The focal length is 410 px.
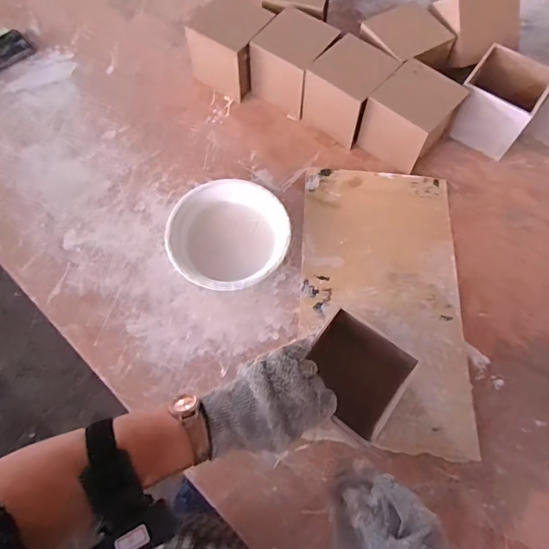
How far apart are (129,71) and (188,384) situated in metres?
0.599

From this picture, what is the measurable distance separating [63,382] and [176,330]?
0.899m

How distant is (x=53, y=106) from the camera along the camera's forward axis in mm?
724

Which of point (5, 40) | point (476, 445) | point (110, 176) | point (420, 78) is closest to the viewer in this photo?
point (476, 445)

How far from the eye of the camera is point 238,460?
1.710 ft

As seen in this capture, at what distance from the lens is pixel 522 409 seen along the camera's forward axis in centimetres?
54.6

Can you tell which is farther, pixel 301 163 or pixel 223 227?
pixel 301 163

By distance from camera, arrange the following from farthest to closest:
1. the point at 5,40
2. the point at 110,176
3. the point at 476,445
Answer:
the point at 5,40
the point at 110,176
the point at 476,445

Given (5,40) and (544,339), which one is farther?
(5,40)

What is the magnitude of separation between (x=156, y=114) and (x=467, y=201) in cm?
55.0

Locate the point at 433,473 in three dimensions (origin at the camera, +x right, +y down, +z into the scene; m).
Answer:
(0.195, 0.243, 0.522)

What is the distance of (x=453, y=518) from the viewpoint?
1.650 ft

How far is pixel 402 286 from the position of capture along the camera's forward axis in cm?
60.1

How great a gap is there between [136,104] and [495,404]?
2.430ft

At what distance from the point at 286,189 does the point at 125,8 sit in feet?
1.790

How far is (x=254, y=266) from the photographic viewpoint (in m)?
0.607

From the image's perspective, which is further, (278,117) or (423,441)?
(278,117)

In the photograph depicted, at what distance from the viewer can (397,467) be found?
1.719 ft

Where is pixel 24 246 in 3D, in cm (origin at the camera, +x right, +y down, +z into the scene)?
(-37.6, -4.4, 62.7)

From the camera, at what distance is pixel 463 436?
0.534m

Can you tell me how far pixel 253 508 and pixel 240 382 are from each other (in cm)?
19.5

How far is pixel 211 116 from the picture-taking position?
0.731 m

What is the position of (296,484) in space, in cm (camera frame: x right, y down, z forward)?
(2.7, 25.2, 51.6)
